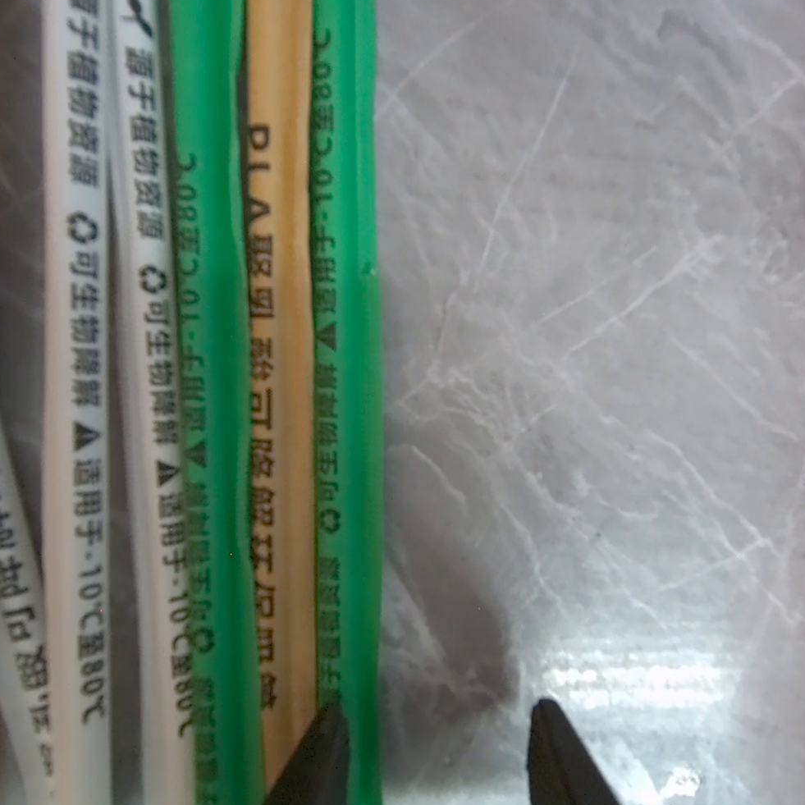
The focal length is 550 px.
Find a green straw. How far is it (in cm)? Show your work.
Location: (350, 363)
Edge pixels: (316, 428), (382, 427)
Apparent span = √((382 − 316)² + (428 − 427)²) = 66 px
Real span ≈ 1.1 cm
Distance = focal length × real span ÷ apparent span = 550 × 1.1 ÷ 66 = 9.2 cm
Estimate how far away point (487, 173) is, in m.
0.095
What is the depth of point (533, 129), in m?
0.094
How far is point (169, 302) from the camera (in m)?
0.090
